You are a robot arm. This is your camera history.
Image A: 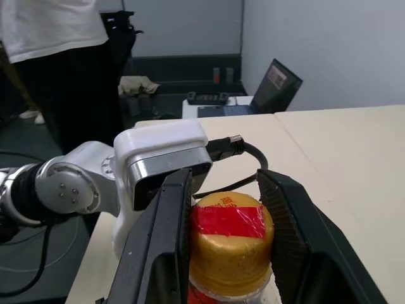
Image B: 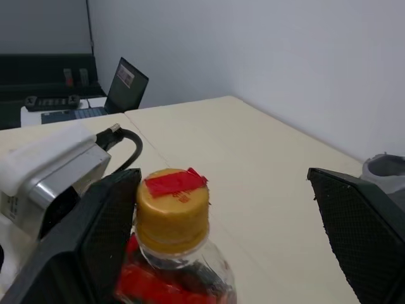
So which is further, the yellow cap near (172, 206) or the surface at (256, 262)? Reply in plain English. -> The surface at (256, 262) is the farther one.
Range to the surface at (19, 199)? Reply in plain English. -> I'd say 108 mm.
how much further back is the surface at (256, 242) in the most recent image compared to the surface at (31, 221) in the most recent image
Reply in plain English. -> The gap is 227 mm.
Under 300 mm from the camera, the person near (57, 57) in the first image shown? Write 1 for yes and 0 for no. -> 0
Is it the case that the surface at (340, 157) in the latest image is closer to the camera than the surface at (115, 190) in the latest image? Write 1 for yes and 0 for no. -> 0
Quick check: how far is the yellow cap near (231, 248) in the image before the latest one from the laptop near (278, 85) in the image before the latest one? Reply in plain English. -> The distance is about 931 mm.
